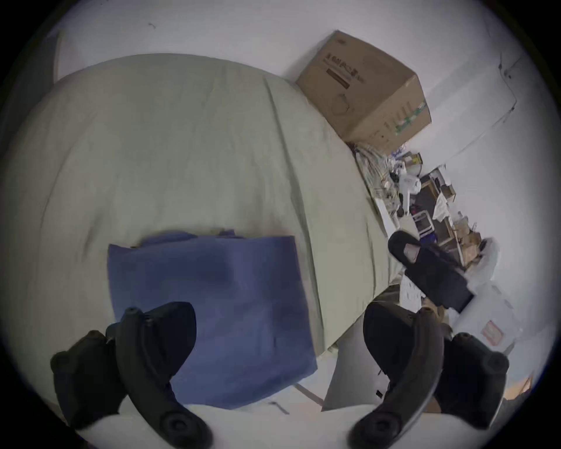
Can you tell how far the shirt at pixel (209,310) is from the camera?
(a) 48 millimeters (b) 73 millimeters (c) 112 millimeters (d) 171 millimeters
(d)
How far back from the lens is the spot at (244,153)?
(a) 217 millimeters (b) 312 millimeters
(b)
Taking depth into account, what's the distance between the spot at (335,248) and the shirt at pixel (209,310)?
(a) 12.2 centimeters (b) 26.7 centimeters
(b)
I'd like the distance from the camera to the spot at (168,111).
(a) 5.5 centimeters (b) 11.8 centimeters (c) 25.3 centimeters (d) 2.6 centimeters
(c)
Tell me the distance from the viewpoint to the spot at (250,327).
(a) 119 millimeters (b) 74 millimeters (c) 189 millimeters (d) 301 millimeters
(c)
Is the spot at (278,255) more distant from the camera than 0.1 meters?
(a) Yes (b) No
(a)
